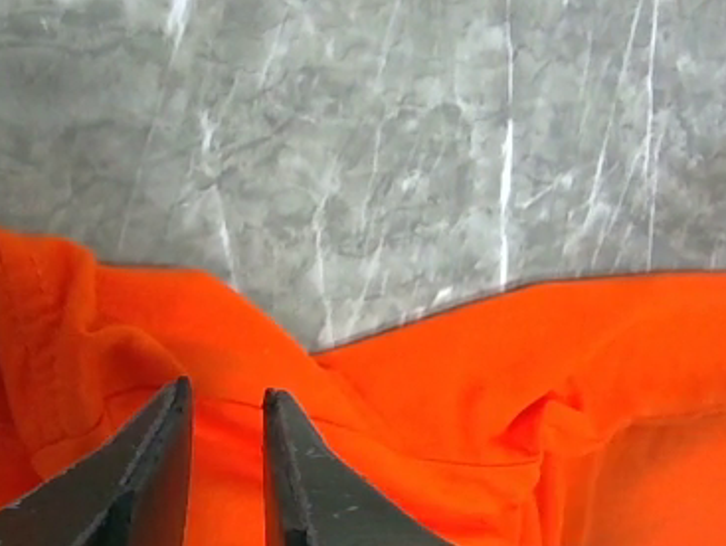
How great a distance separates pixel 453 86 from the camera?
0.896 ft

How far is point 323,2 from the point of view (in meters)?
0.230

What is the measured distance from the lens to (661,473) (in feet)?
1.353

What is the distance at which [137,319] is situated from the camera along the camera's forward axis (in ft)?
0.587

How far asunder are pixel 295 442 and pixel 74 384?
0.225ft

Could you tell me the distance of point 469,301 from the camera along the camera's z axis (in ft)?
0.967

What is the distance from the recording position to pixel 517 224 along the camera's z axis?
1.009ft

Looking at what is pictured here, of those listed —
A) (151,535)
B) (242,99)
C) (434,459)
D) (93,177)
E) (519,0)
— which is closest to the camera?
(151,535)

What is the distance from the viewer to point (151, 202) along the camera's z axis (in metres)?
0.200

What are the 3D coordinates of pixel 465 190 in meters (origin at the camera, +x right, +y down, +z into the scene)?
(0.036, -0.029, 0.285)

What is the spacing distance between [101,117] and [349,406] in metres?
0.109

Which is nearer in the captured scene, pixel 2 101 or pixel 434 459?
pixel 2 101

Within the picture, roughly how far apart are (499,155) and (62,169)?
0.548 feet

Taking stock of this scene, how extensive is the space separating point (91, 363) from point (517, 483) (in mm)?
189

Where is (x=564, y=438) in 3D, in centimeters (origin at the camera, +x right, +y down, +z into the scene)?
(8.0, 6.7, 32.0)

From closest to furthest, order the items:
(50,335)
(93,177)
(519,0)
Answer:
(50,335)
(93,177)
(519,0)

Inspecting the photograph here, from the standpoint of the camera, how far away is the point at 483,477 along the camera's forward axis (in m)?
0.286

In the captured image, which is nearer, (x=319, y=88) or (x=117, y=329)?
(x=117, y=329)

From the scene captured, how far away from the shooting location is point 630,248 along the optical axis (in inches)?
14.44

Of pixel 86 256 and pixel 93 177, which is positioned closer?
pixel 86 256

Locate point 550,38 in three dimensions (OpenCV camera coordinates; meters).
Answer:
(0.069, -0.087, 0.306)

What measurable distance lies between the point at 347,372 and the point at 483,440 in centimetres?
6.9
